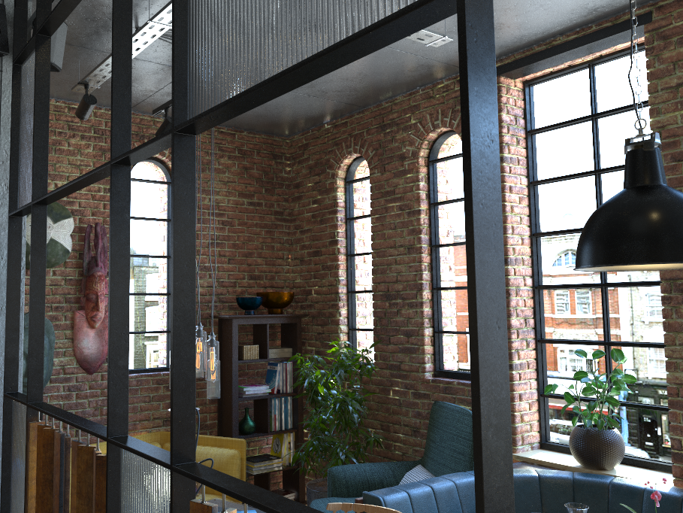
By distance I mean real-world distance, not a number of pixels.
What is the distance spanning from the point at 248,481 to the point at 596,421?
9.66ft

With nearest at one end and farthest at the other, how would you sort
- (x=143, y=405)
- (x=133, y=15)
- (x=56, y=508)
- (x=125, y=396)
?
1. (x=125, y=396)
2. (x=56, y=508)
3. (x=133, y=15)
4. (x=143, y=405)

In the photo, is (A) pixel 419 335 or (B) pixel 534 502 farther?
(A) pixel 419 335

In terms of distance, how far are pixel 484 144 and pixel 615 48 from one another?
3.75 m

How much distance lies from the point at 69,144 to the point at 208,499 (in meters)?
2.77

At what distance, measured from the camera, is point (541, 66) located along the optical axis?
14.1 ft

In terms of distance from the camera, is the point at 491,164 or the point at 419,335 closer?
the point at 491,164

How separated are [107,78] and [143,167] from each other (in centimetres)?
137

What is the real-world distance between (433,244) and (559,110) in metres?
1.23

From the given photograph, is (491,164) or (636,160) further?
(636,160)

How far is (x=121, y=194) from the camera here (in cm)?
157

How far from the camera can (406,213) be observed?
16.4 feet

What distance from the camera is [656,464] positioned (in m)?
3.86

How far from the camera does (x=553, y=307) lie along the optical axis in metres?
4.40

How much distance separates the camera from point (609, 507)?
356 centimetres

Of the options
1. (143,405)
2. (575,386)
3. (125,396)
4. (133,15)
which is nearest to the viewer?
(125,396)

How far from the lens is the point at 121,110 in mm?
1589

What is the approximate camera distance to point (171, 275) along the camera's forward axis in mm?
1286

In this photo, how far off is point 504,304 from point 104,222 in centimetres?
467

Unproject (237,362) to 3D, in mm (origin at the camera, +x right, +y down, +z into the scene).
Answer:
(-834, 847, 5262)

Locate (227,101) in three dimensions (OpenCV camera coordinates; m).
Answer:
(-0.20, -0.27, 1.14)

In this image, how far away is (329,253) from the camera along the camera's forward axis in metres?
5.66

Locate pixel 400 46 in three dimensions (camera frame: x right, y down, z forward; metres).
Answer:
(0.36, -1.30, 4.13)
